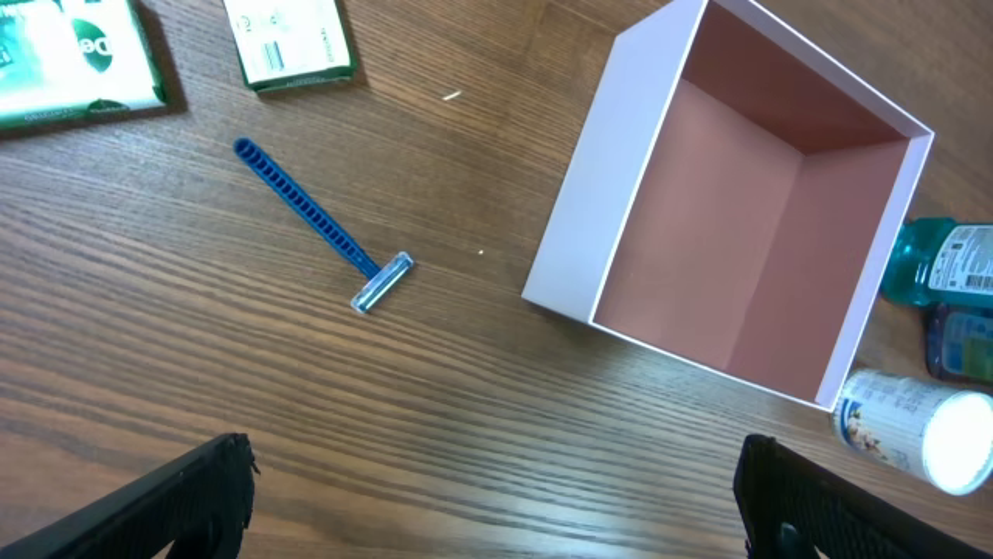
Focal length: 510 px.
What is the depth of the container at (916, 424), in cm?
40.7
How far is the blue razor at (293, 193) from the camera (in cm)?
27.6
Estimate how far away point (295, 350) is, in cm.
29.6
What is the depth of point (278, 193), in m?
0.279
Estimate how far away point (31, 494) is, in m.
0.263
